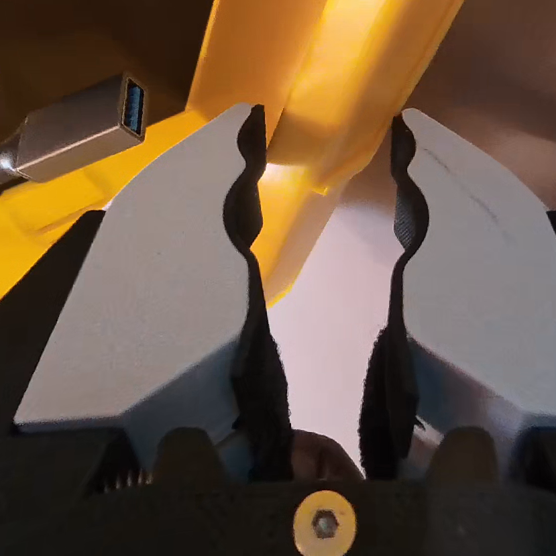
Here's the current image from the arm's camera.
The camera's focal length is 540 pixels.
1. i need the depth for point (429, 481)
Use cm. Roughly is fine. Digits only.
6
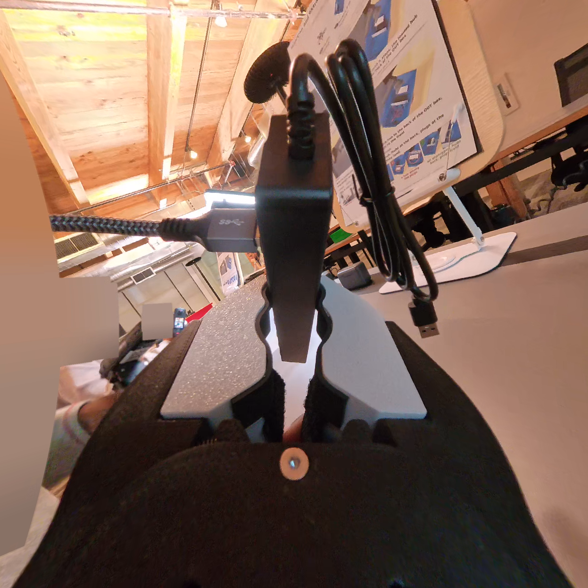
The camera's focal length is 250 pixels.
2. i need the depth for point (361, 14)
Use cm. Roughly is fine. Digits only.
41
